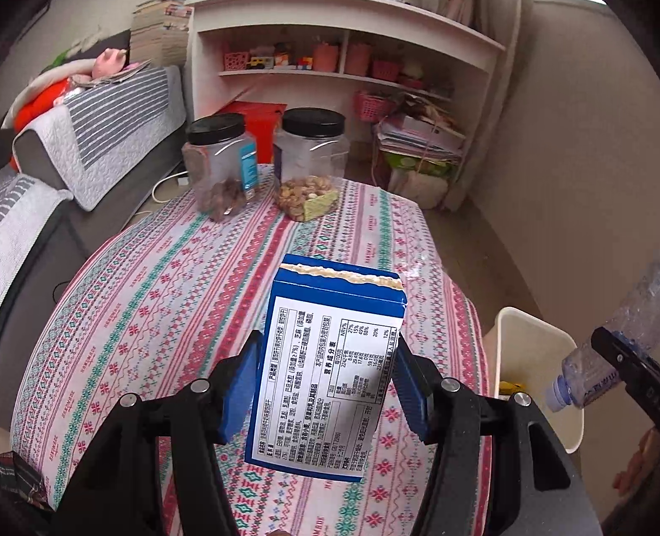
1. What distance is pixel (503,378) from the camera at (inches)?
16.6 in.
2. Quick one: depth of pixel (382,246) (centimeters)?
38.0 cm.
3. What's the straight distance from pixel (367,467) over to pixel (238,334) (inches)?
7.7 in.
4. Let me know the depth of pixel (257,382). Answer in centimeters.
10.0 cm.
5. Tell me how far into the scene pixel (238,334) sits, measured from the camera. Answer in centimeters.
26.9 cm.
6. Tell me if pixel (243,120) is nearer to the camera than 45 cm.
Yes.
